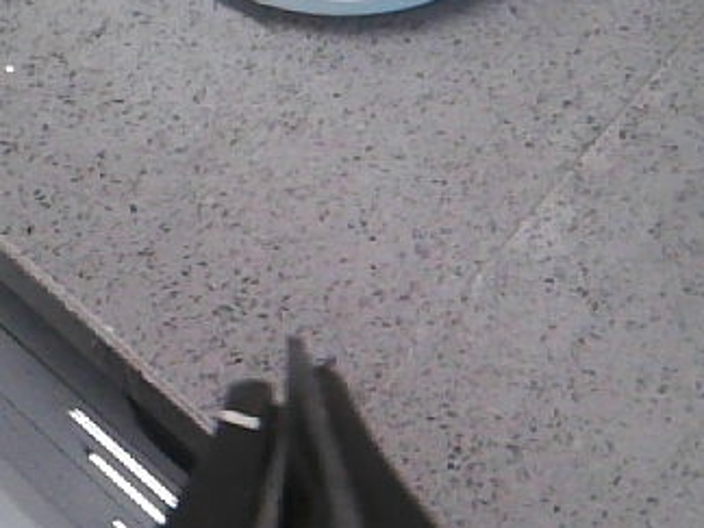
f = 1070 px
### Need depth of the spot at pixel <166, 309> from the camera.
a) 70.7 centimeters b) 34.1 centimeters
b) 34.1 centimeters

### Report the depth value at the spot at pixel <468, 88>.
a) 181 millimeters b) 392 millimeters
b) 392 millimeters

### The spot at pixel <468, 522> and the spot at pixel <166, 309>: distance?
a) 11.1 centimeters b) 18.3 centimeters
a) 11.1 centimeters

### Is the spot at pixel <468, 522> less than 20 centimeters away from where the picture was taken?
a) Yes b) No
b) No

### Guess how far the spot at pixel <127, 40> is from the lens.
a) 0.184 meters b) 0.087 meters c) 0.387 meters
c) 0.387 meters

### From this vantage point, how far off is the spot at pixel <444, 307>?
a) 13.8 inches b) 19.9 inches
a) 13.8 inches

